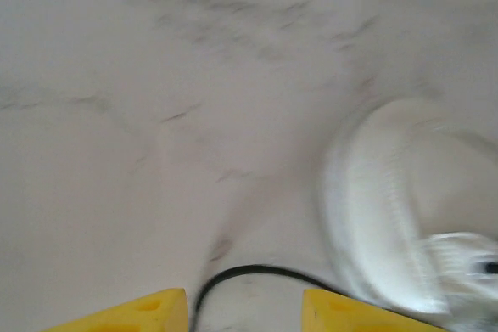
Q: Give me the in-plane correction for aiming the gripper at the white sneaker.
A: right by 6.8 cm, up by 1.3 cm
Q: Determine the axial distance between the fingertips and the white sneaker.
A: roughly 5.0 cm
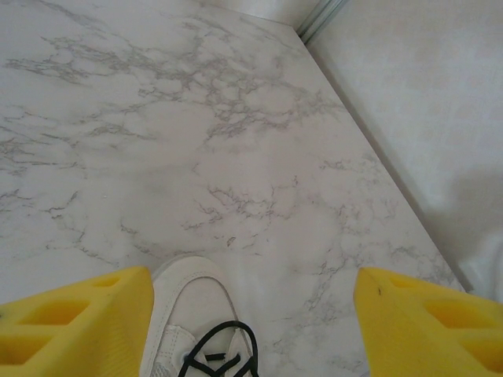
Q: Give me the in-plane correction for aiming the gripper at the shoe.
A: left by 3.7 cm, down by 11.4 cm
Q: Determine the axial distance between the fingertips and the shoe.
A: roughly 5.9 cm
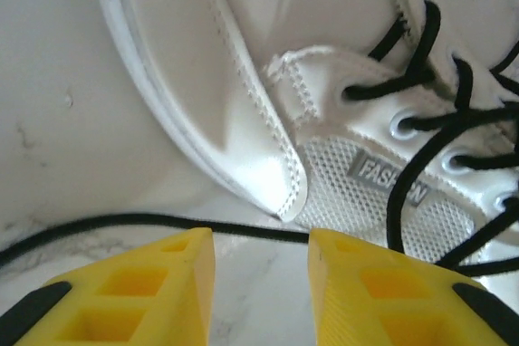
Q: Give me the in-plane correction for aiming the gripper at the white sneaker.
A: left by 0.5 cm, up by 5.5 cm
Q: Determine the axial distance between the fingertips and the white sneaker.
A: roughly 1.8 cm
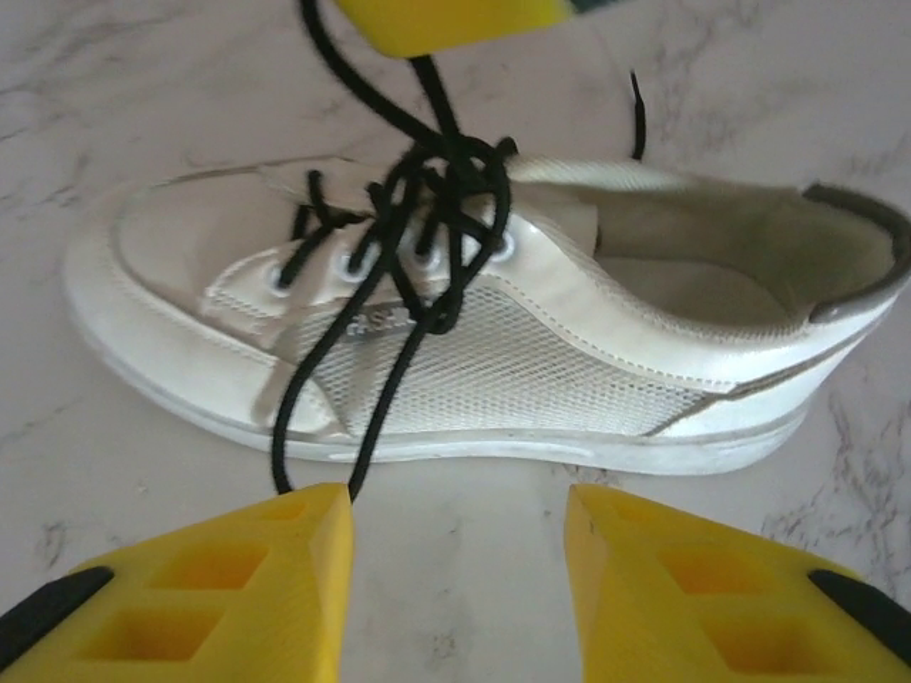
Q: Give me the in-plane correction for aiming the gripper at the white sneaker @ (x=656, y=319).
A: right by 4.7 cm, up by 1.1 cm
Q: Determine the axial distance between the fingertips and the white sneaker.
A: roughly 5.2 cm
